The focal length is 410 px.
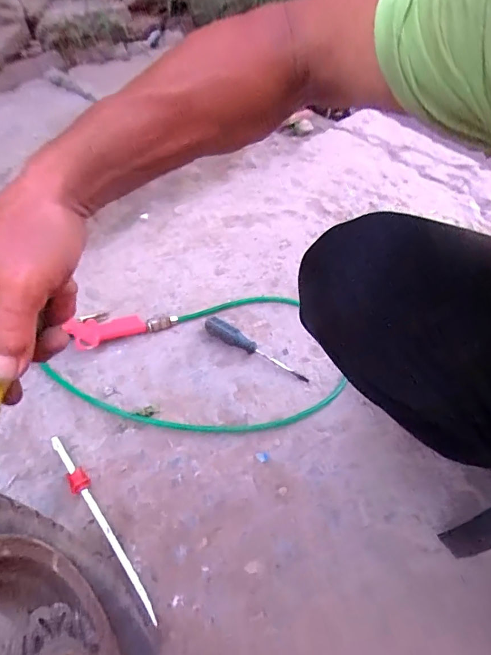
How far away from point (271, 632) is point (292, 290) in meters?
0.52

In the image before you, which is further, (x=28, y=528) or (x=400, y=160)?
(x=400, y=160)

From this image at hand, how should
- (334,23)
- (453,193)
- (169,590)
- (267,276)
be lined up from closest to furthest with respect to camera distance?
(334,23)
(169,590)
(267,276)
(453,193)

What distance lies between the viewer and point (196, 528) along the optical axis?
1.732 feet

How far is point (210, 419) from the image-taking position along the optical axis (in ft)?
2.00

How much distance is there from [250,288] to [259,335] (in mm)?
103

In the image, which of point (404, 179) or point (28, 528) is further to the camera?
point (404, 179)

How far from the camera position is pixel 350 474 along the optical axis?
0.58 m

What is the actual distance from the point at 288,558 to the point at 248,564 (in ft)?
0.16

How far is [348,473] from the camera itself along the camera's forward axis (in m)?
0.58

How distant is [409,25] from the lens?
0.793 feet

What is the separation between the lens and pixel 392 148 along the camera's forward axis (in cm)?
112.5

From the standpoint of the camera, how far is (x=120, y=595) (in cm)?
43.6

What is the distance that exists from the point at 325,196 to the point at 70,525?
2.732 feet

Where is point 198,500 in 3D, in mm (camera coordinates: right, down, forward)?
(-63, 229, 545)

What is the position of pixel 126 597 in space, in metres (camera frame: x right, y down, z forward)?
(-0.128, 0.289, 0.442)

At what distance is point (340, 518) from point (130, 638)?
0.28 meters

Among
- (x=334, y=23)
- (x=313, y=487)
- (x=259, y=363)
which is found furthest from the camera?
(x=259, y=363)

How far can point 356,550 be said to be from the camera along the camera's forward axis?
0.52 meters

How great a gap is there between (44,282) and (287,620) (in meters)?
0.46

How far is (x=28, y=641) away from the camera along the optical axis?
0.26m

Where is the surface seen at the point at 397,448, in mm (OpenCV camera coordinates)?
(222, 176, 599)
